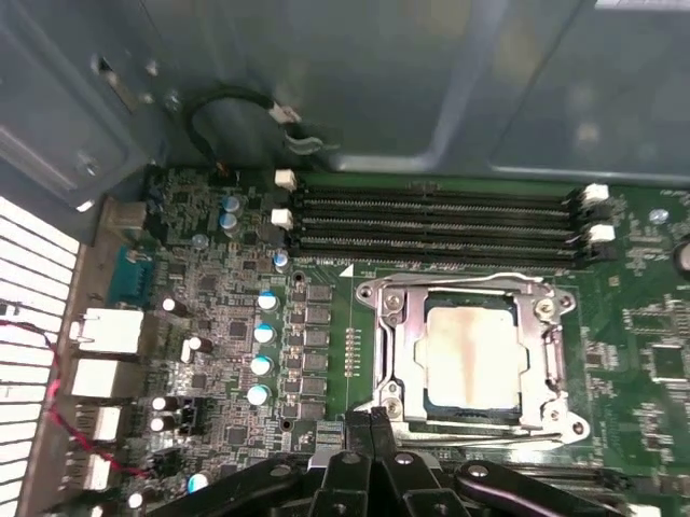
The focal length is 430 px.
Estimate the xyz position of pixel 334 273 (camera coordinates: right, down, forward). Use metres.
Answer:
(-0.004, 0.005, 0.204)

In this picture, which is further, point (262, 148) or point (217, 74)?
point (262, 148)

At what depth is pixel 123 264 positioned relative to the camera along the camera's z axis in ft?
0.643

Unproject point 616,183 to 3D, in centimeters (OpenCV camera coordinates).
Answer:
(14.1, -4.1, 21.8)

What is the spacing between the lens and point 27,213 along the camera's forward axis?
14.1cm

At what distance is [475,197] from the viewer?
214 millimetres

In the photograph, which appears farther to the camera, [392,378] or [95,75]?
[392,378]

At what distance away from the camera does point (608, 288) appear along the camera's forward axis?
0.665ft

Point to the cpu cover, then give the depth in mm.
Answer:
(401,354), 187 mm

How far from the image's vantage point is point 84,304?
17.1 cm

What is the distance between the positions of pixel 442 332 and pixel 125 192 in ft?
0.514

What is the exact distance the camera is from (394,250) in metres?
0.206

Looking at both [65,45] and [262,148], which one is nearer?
[65,45]

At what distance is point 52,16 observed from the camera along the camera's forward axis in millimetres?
112

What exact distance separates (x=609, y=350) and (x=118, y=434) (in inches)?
8.53

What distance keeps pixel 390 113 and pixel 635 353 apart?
0.155 meters

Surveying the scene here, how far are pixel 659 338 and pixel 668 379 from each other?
1.8 centimetres

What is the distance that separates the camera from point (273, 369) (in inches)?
7.47

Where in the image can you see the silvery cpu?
(470, 350)
